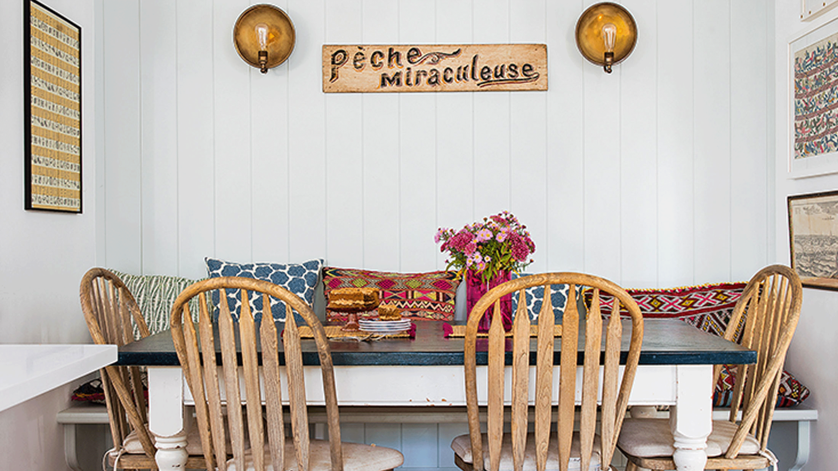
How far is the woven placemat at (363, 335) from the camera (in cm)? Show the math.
Edge pixels: (299, 331), (413, 337)
Actual size ≈ 34.0 cm
Apparent size = √((413 - 299)² + (337 - 331)²) = 114 px
Focal length ≈ 640 px
Depth = focal length · actual size / apparent size = 640 · 34.0 / 114 = 190.9 cm
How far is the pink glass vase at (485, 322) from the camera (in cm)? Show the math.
Edge pixels: (505, 270), (505, 331)
Actual size ≈ 18.4 cm
Apparent size = 331 - 270 = 61 px
Depth = focal length · actual size / apparent size = 640 · 18.4 / 61 = 193.0 cm
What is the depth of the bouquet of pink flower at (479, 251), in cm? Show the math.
Edge pixels: (445, 267), (534, 245)
Actual size ≈ 27.6 cm
Apparent size = √((534 - 445)² + (267 - 245)²) = 92 px
Depth = focal length · actual size / apparent size = 640 · 27.6 / 92 = 192.0 cm
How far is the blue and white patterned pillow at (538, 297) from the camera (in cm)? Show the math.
Edge pixels: (511, 298), (567, 298)
Actual size ≈ 24.4 cm
Apparent size = 567 - 511 = 56 px
Depth = focal length · actual size / apparent size = 640 · 24.4 / 56 = 278.9 cm
